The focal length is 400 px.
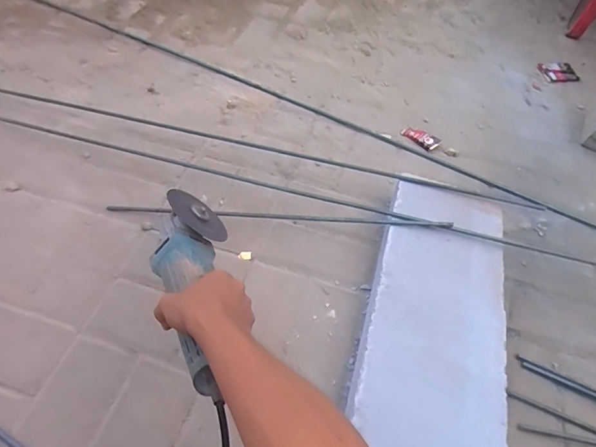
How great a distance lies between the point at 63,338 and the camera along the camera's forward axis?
0.589 m

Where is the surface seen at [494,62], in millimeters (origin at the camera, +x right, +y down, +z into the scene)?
(521, -425, 1064)

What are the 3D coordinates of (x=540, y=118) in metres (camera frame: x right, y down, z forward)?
(0.584, -0.253, 0.970)

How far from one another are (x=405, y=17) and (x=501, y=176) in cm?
59.3

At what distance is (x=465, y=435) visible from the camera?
499 millimetres

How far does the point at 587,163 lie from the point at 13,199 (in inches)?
46.43

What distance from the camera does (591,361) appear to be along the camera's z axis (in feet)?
2.085

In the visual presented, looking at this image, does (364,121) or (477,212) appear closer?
(477,212)

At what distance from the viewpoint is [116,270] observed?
2.212 ft

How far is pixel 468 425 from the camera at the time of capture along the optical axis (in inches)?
19.91

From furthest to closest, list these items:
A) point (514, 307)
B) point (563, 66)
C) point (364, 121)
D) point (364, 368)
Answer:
point (563, 66) > point (364, 121) > point (514, 307) > point (364, 368)

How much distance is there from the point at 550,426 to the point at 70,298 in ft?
2.437

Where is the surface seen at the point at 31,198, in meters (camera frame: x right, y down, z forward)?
(-0.487, -0.046, 0.736)

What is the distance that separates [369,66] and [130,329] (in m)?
0.818

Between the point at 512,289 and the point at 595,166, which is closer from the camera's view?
the point at 512,289

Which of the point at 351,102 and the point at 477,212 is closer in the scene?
the point at 477,212

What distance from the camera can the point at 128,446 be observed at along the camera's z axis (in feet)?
1.713

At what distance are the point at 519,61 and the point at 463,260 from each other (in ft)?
2.390

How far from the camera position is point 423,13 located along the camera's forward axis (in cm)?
118.4

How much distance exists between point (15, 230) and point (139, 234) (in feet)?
0.693

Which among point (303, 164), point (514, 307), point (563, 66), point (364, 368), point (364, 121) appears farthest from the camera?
point (563, 66)

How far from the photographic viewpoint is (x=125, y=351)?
59.7cm

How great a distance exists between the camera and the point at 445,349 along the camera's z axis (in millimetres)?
566
